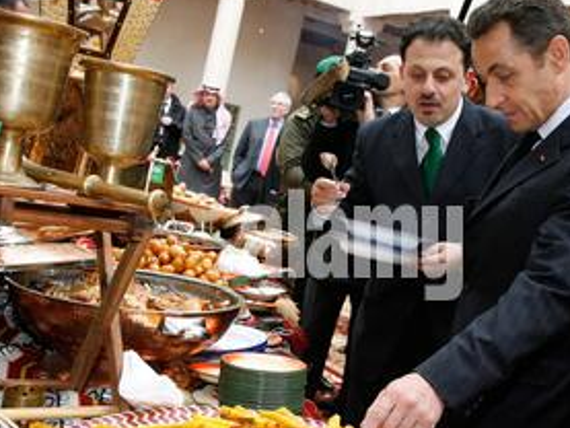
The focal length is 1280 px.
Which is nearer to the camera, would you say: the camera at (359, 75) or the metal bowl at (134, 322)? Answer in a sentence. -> Looking at the camera at (359, 75) and the metal bowl at (134, 322), what sits nearer the lens is the metal bowl.
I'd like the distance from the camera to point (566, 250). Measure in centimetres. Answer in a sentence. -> The distance from the camera to point (566, 250) is 296.5 cm.
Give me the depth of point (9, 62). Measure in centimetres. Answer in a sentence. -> Point (9, 62) sits 244.2 cm from the camera.
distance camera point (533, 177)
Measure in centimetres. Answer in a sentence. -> Looking through the camera, point (533, 177) is about 318.5 cm away.
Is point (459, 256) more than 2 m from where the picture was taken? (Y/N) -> Y
